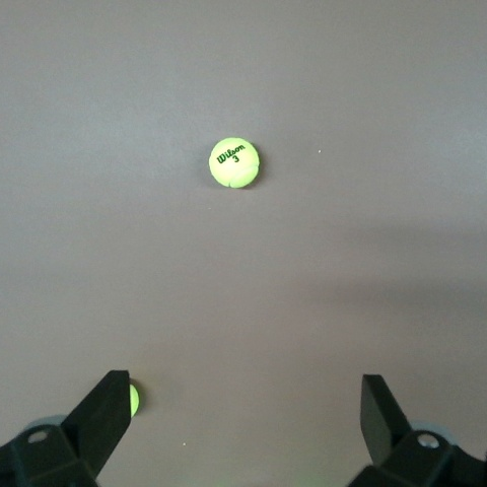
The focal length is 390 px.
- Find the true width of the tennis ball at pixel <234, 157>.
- 67 mm
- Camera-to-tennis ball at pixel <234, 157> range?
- 520 mm
